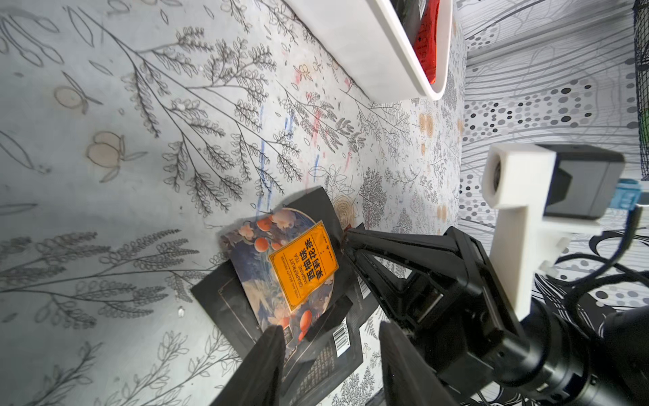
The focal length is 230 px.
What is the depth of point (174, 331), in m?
0.111
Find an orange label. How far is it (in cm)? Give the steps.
Pixel: (302, 267)
Opposite edges: (290, 242), (319, 286)
Span in the image = √((319 − 290)² + (286 − 242)²) = 53 px
Actual span ≈ 3.7 cm
Distance = focal length × actual span / span in the image = 230 × 3.7 / 53 = 16.1 cm
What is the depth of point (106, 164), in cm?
9.2
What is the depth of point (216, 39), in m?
0.124
